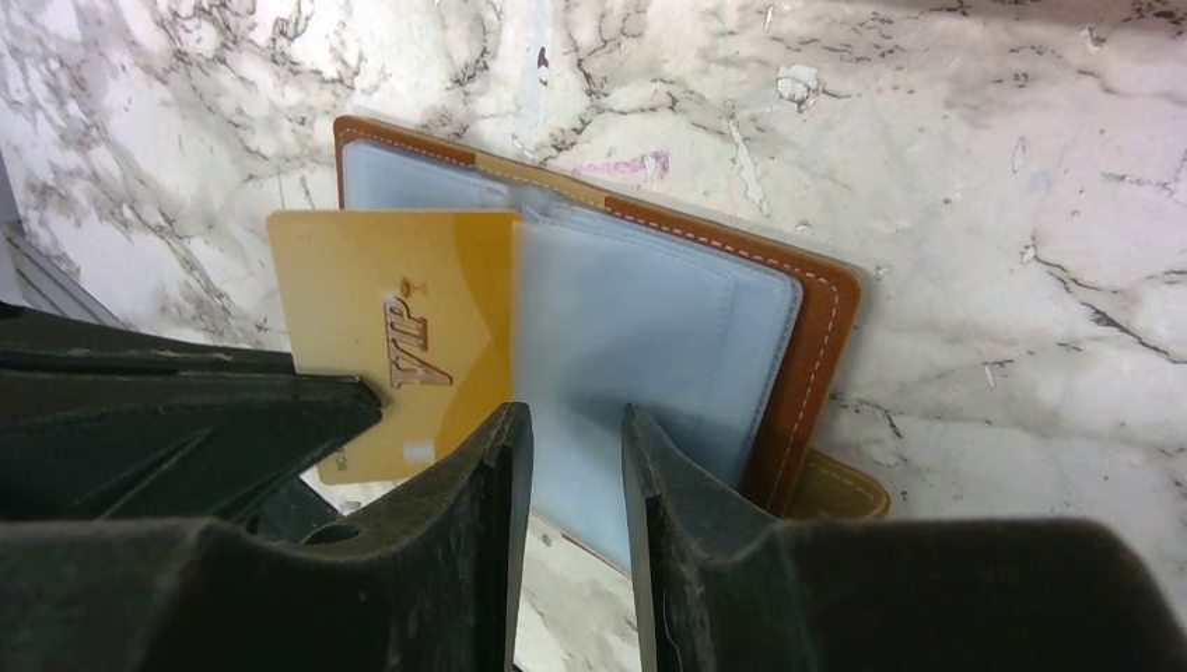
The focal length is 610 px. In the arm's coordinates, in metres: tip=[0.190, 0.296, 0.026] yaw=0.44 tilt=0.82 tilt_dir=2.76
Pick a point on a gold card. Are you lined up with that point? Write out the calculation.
Gold card: pixel (394, 279)
Spot straight below the gripper: (590, 408)
Offset right in the picture ≈ -0.033 m
Offset up in the picture ≈ 0.035 m
Picture right, in the arm's axes = (cos(yaw), sin(yaw)) = (cos(0.44), sin(0.44)) = (0.905, 0.426)
Picture up, in the arm's axes = (-sin(yaw), cos(yaw)) = (-0.426, 0.905)
Move = offset right * picture right + offset up * picture up = -0.033 * (0.905, 0.426) + 0.035 * (-0.426, 0.905) = (-0.045, 0.018) m
New position = tip + move = (0.190, 0.296) + (-0.045, 0.018) = (0.145, 0.314) m
Distance to move = sqrt((-0.045)^2 + 0.018^2) = 0.048 m
Lined up (within 0.02 m)? 0.048 >= 0.02, so no
